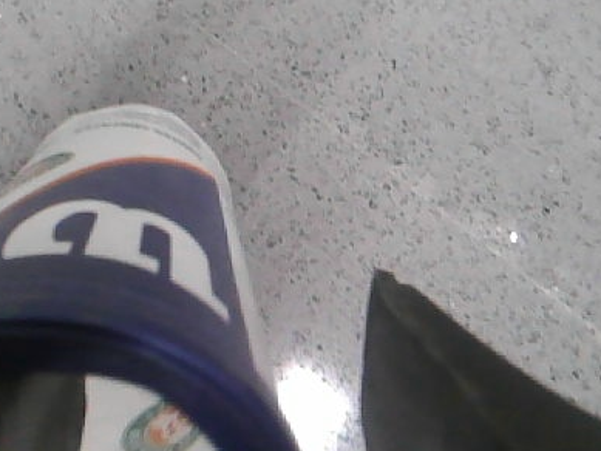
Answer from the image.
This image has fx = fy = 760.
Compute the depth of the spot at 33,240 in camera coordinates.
approximately 4.2 inches

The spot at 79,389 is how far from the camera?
approximately 4.8 inches

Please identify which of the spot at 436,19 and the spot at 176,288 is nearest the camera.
the spot at 176,288

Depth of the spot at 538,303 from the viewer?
approximately 13.1 inches

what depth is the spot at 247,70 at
approximately 12.7 inches

